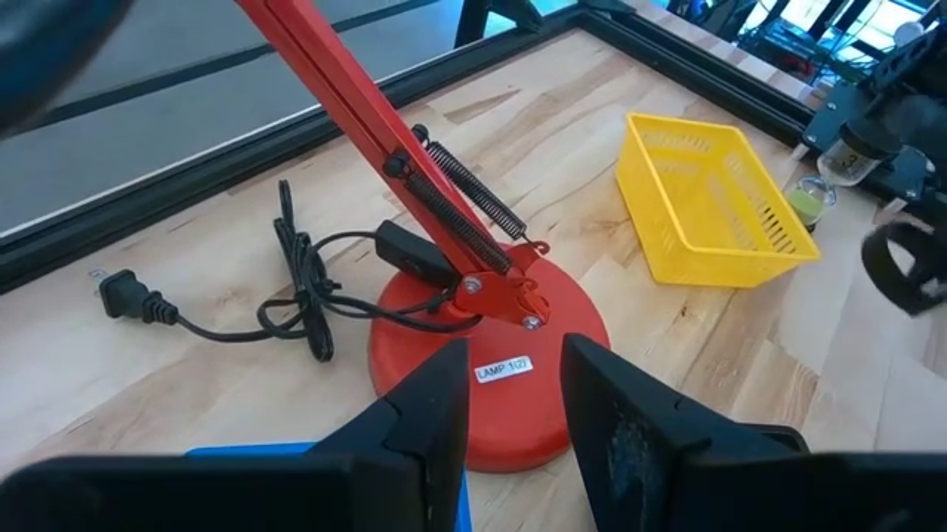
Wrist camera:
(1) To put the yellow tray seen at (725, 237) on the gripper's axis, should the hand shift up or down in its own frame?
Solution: down
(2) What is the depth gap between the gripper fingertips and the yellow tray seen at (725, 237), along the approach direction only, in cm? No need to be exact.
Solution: 31
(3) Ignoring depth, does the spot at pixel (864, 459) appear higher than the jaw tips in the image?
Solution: no
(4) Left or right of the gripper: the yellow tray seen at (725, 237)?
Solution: right
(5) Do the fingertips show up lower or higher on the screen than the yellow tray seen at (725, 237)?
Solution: lower
